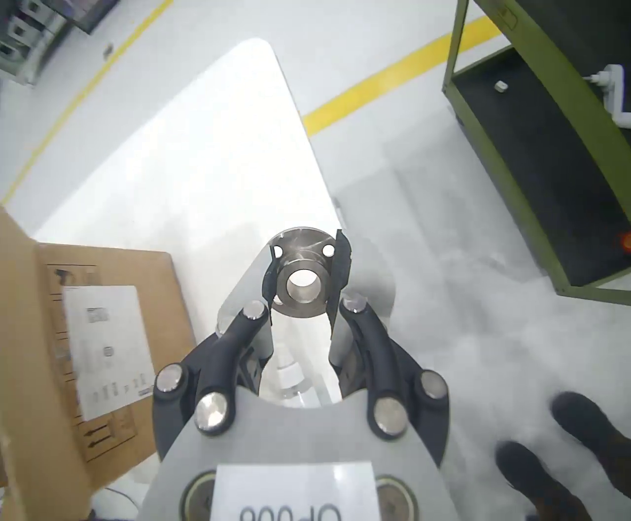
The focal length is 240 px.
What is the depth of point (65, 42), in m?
1.99
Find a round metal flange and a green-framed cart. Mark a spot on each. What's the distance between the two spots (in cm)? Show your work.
Round metal flange: at (298, 248), depth ~ 13.0 cm
Green-framed cart: at (546, 140), depth ~ 56.3 cm
Difference in the image plane ~ 69.1 cm
Depth difference = 56.3 - 13.0 = 43.3 cm
Total distance = sqrt(difference in the image plane**2 + depth difference**2) = sqrt(69.1**2 + 43.3**2) = 81.5 cm
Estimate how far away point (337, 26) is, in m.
0.95
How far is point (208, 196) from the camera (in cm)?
33.6
